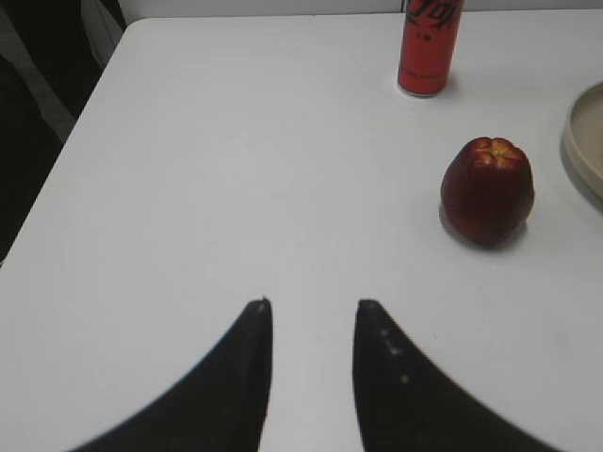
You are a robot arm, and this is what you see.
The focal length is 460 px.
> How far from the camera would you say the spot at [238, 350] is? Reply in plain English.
Relative to the camera, the spot at [238, 350] sits at a depth of 9.0 centimetres.
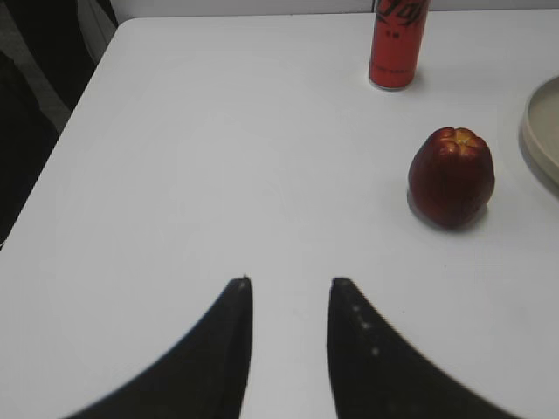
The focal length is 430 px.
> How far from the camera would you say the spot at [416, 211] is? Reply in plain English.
Relative to the camera, the spot at [416, 211] sits at a depth of 39.2 centimetres.
